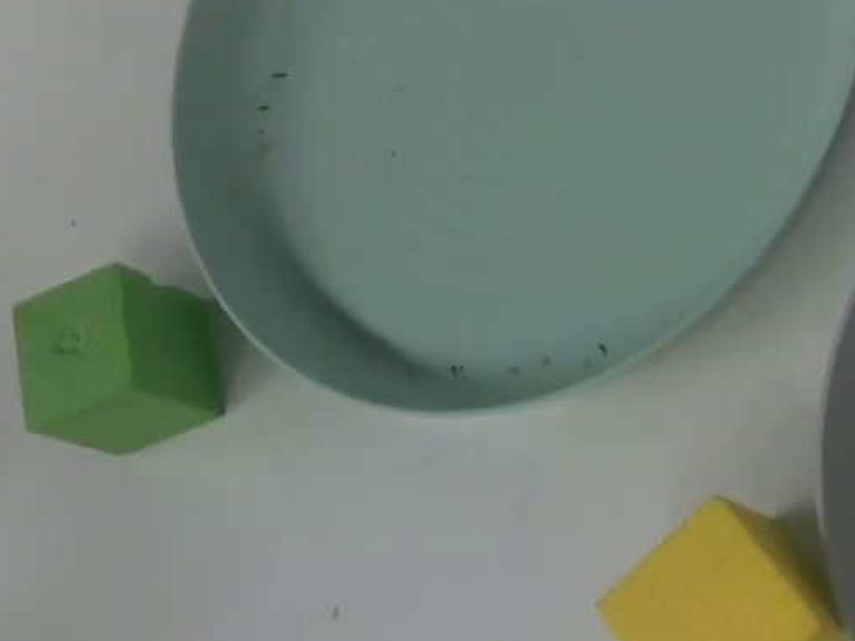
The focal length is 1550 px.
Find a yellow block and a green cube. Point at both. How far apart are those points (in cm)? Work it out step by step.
Yellow block: pixel (719, 621), depth ≈ 30.1 cm
Green cube: pixel (118, 368), depth ≈ 37.6 cm
Difference across the image ≈ 14.8 cm
Depth difference = 37.6 − 30.1 = 7.5 cm
Distance = √(difference across the image² + depth difference²) = √(14.8² + 7.5²) = 16.6 cm
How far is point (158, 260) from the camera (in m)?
0.43
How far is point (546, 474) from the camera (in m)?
0.36
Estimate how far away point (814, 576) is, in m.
0.32
